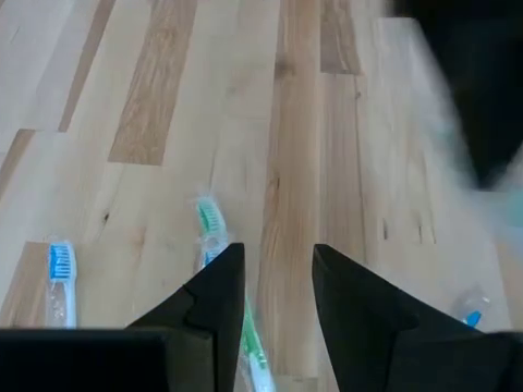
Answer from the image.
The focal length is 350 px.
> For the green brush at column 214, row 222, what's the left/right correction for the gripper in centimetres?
Left: 3.5 centimetres
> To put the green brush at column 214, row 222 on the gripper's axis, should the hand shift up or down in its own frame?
Down
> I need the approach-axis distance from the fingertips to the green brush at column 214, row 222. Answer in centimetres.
14.9 centimetres
